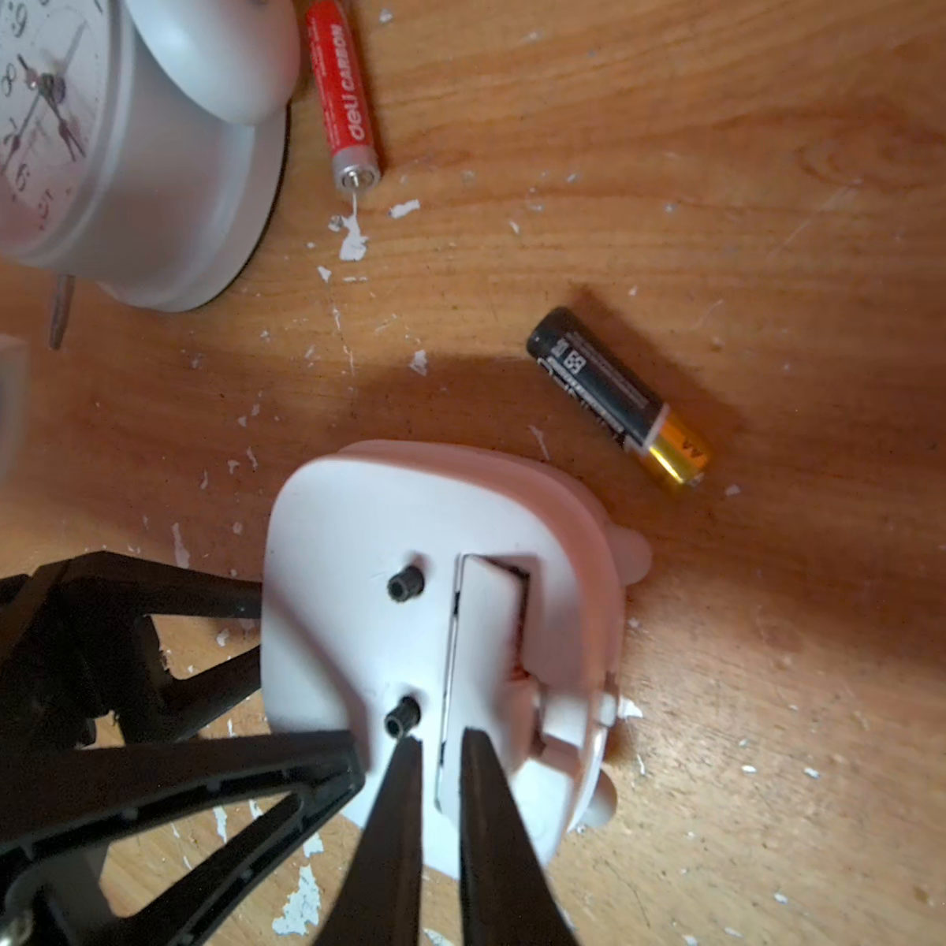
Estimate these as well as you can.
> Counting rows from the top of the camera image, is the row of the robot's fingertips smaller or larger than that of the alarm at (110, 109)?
larger
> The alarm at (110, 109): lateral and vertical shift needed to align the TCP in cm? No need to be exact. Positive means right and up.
[-9, 10]
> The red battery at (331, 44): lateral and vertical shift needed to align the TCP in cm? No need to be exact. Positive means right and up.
[-3, 12]
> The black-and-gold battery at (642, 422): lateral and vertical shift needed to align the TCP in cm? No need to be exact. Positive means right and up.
[4, 4]
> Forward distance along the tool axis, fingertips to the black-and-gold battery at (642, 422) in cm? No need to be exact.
5
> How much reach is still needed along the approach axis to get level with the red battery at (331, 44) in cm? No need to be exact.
12
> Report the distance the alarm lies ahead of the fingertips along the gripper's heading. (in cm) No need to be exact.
10
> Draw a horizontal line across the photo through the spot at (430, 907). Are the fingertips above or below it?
above
